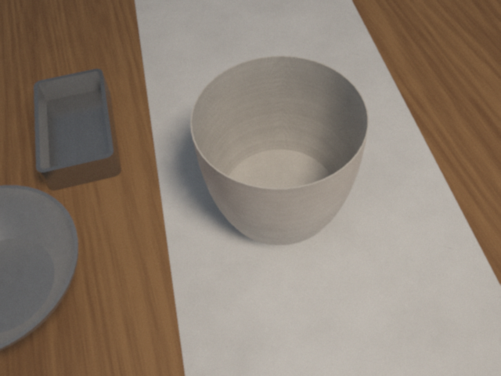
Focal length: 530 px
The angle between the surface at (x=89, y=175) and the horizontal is 90 deg.
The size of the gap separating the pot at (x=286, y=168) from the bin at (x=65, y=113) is 3.9 inches.
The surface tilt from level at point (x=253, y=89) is 87 deg.
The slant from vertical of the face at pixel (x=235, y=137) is 12 deg.
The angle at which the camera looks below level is 55 deg.
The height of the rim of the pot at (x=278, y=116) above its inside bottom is 4.4 inches.
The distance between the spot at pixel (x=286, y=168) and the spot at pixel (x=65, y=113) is 10.2 inches.
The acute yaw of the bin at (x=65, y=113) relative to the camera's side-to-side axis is 76 deg.
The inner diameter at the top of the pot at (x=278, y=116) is 5.6 inches.
